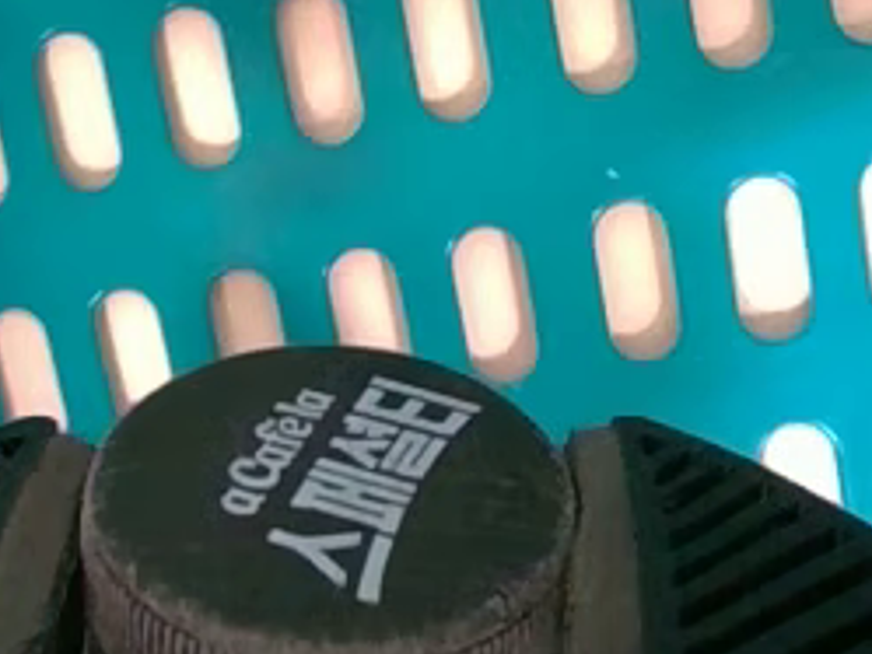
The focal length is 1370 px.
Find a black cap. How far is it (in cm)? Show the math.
Location: (327, 533)
Edge pixels: (85, 585), (558, 585)
Size in the image = 558 - 85 = 473 px
True size ≈ 3.6 cm
Depth = focal length · true size / size in the image = 1370 · 3.6 / 473 = 10.4 cm
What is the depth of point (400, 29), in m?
0.19
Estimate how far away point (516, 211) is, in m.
0.19
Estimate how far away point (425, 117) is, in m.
0.19
